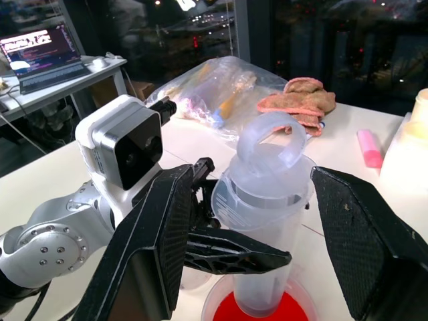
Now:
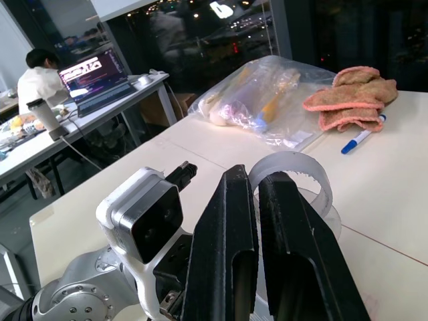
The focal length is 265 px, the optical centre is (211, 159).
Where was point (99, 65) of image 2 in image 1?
[48, 40]
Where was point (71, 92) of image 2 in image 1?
[11, 64]
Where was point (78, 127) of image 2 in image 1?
[20, 104]
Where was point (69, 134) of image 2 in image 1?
[9, 111]
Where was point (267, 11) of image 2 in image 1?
[230, 11]
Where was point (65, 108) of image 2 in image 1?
[4, 82]
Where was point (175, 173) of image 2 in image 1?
moved
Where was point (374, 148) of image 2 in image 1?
[313, 150]
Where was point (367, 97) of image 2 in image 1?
[311, 105]
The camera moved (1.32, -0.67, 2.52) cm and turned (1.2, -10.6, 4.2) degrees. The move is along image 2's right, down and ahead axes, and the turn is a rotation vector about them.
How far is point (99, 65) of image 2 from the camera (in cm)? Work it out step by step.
In image 1: (48, 40)
Lens distortion: small
Corrected for the turn = (48, 40) rotated by (-1.2, 10.6, -4.2) degrees = (103, 66)
Disparity in x = 103 - 99 = 4 px, too small to triangulate
Depth: about 160.7 cm
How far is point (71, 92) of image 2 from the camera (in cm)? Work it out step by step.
In image 1: (11, 64)
Lens distortion: small
Corrected for the turn = (11, 64) rotated by (-1.2, 10.6, -4.2) degrees = (75, 92)
Disparity in x = 75 - 71 = 4 px, too small to triangulate
Depth: about 159.1 cm
